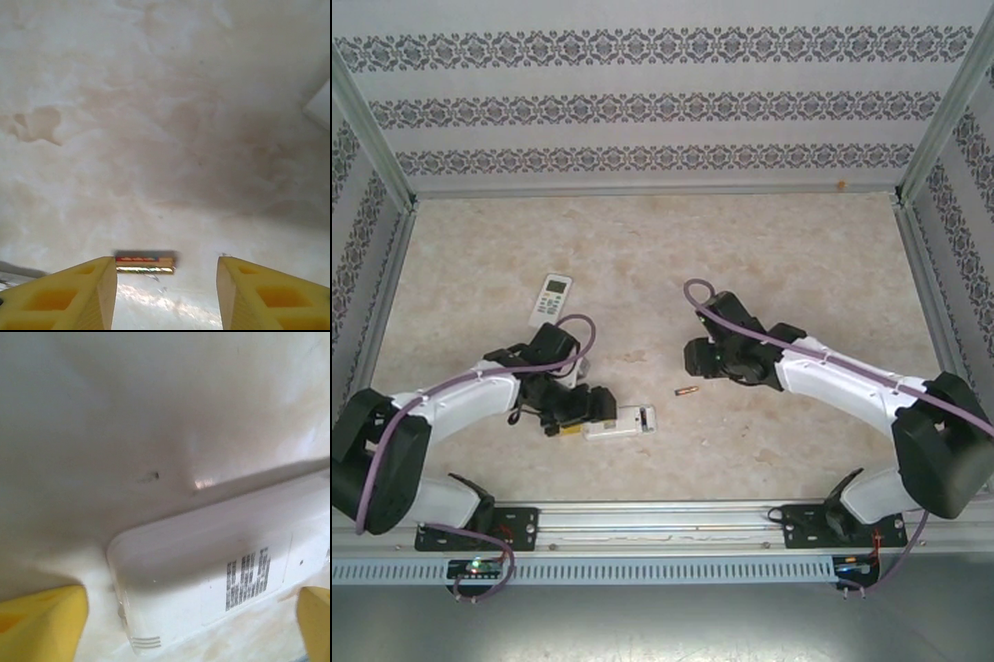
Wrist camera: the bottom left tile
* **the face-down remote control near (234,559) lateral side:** right
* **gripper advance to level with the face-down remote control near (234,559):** 7 millimeters
